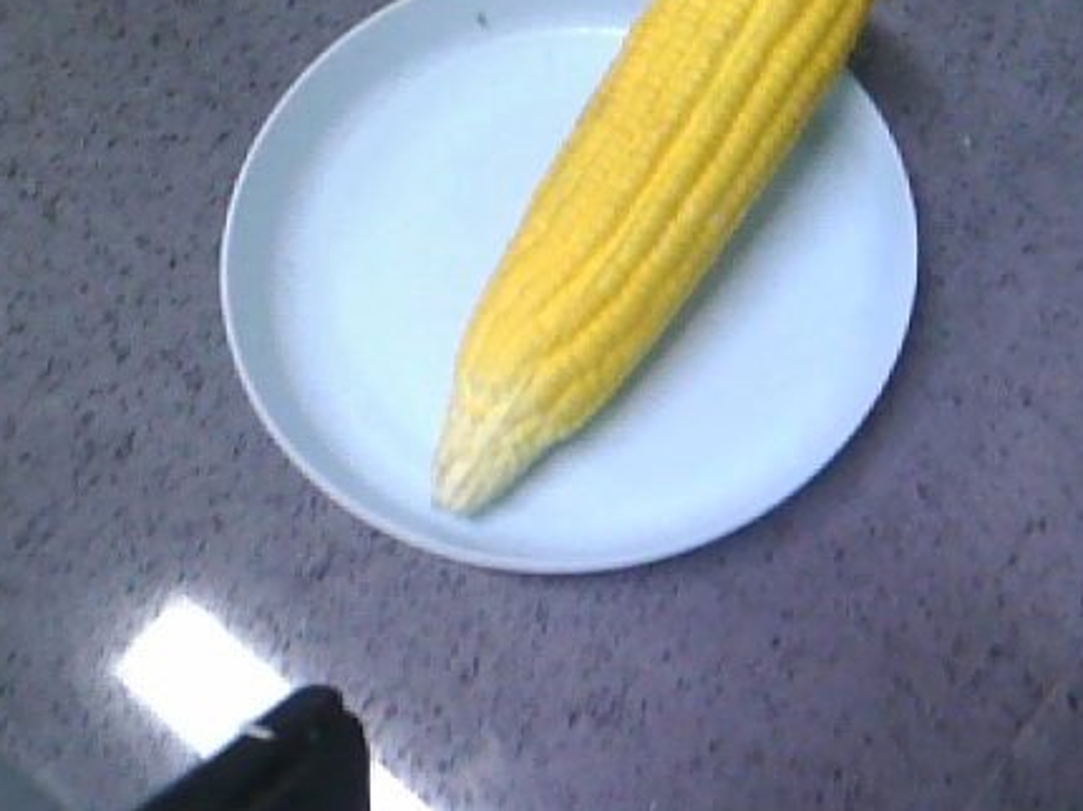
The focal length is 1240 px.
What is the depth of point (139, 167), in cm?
36.2
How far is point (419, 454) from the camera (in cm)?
33.0
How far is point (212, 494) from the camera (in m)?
0.331
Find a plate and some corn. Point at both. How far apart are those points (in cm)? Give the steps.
Plate: pixel (394, 167), depth ≈ 35.7 cm
Corn: pixel (714, 89), depth ≈ 30.6 cm
Difference in the image plane ≈ 9.3 cm
Depth difference = 35.7 − 30.6 = 5.1 cm
Straight-line distance = √(difference in the image plane² + depth difference²) = √(9.3² + 5.1²) = 10.6 cm
